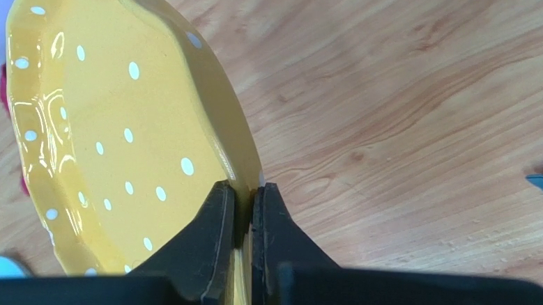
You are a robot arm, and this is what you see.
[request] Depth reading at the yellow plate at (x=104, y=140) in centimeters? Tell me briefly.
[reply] The depth of the yellow plate at (x=104, y=140) is 21.4 centimetres.
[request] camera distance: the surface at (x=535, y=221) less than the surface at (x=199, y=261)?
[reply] No.
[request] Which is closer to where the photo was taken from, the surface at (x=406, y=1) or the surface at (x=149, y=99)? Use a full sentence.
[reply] Out of the surface at (x=406, y=1) and the surface at (x=149, y=99), closest to the camera is the surface at (x=149, y=99).
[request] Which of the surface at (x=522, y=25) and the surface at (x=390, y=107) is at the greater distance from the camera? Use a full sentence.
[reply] Between the surface at (x=522, y=25) and the surface at (x=390, y=107), the object deeper in the scene is the surface at (x=390, y=107).
